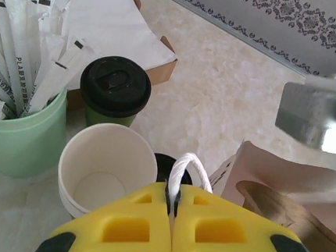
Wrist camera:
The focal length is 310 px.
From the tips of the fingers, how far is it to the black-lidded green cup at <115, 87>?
Roughly 0.290 meters.
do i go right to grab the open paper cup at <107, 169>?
No.
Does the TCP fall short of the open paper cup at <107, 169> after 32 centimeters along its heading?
No.
